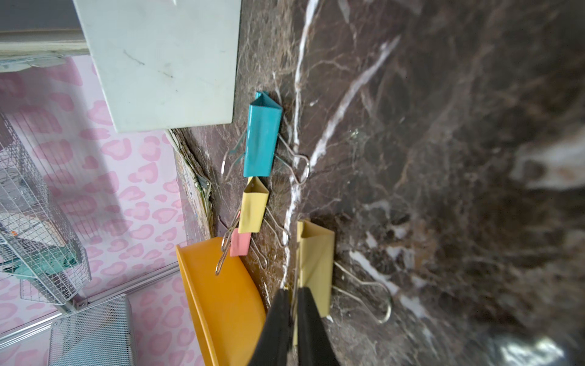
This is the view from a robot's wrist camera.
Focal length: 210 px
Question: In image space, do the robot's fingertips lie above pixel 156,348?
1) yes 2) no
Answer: 1

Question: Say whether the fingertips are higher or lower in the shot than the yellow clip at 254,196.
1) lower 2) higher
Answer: 1

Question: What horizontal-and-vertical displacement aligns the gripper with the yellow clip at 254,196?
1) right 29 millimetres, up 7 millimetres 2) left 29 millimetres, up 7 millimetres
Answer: 2

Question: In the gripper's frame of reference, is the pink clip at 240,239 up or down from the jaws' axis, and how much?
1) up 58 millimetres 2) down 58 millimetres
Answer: 2

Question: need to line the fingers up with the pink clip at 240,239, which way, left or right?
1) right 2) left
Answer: 2

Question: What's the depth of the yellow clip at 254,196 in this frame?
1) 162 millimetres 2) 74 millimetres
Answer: 1

